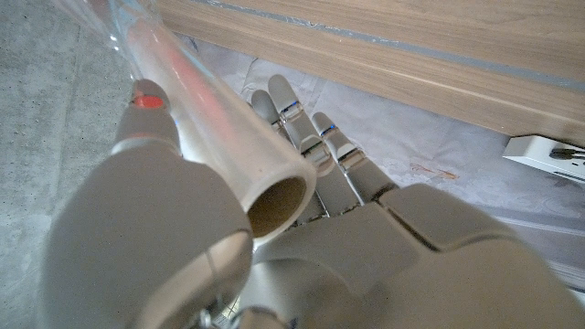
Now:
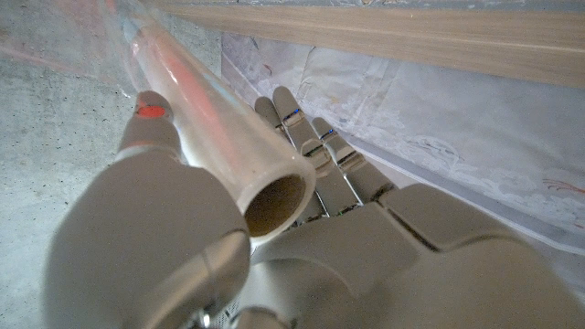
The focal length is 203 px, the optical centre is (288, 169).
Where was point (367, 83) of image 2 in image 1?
[301, 94]
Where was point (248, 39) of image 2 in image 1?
[186, 39]
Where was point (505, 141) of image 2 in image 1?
[389, 140]
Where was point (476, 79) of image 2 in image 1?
[372, 98]
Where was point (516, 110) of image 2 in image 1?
[394, 120]
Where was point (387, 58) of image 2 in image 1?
[315, 77]
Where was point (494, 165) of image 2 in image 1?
[385, 156]
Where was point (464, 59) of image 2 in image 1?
[366, 82]
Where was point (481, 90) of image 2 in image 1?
[375, 105]
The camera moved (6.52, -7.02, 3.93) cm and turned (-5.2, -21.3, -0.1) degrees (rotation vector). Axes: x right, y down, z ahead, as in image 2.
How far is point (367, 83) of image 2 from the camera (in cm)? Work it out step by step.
In image 1: (301, 94)
Lens distortion: small, but non-square pixels can throw off triangulation
Depth by eye ≈ 50.1 cm
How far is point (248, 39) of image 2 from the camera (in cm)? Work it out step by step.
In image 1: (186, 39)
Lens distortion: small, but non-square pixels can throw off triangulation
Depth by eye ≈ 76.8 cm
